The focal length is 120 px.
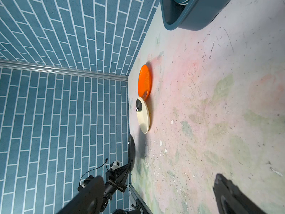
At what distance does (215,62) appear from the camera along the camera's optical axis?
8.02 inches

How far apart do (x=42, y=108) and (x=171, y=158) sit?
32.44 inches

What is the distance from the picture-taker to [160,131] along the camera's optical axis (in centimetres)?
40.1

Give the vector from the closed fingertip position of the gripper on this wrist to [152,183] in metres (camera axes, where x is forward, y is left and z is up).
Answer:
(0.358, -0.032, -0.221)

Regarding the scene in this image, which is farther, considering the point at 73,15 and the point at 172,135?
the point at 73,15

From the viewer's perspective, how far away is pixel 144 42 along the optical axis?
0.58 meters

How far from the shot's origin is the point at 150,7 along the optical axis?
1.596 feet

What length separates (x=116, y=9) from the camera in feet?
1.62

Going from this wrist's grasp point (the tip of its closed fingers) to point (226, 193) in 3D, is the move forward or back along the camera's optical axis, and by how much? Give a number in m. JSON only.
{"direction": "back", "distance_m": 0.028}

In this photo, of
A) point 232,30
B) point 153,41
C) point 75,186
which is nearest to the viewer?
point 232,30

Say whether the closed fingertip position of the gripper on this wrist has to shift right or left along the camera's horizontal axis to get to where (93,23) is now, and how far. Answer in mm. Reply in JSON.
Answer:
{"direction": "left", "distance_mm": 212}

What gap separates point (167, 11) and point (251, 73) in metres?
0.19

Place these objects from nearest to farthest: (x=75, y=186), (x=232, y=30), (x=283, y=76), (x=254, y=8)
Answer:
(x=283, y=76), (x=254, y=8), (x=232, y=30), (x=75, y=186)

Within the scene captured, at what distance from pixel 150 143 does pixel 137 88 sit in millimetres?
319

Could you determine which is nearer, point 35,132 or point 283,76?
point 283,76

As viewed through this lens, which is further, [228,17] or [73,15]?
[73,15]

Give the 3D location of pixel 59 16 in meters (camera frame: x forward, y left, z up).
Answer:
(0.529, 0.317, 0.329)

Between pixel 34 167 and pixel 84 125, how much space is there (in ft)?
1.00

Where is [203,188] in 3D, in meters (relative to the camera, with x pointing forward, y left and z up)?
(0.219, -0.121, -0.150)

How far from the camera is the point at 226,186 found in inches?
2.69

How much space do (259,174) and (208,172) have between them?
8.7cm

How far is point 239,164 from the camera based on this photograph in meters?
0.16

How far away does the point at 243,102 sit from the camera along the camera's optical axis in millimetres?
157

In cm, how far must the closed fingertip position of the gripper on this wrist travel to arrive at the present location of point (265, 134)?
14.9

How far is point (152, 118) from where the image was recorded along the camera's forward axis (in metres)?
0.47

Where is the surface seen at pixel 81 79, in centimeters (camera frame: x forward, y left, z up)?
(90.2, 41.6, 17.6)

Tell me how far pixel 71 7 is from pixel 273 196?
2.329ft
